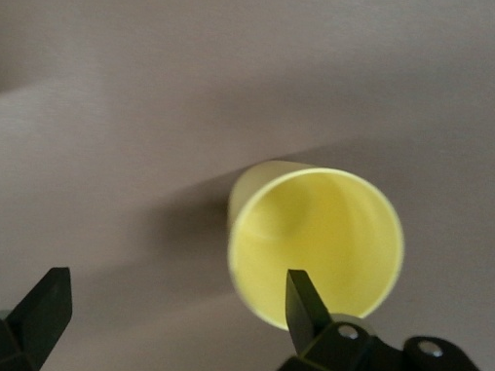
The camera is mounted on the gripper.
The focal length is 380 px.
<question>How far should I advance the hand so its fingertips are level with the cup? No need to be exact. Tell me briefly.</question>
<answer>Roughly 0.06 metres ahead of the tips.</answer>
<question>How far should the hand move laterally to line up with the cup? No need to be exact. Tell me briefly.</question>
<answer>0.08 metres right or so.</answer>
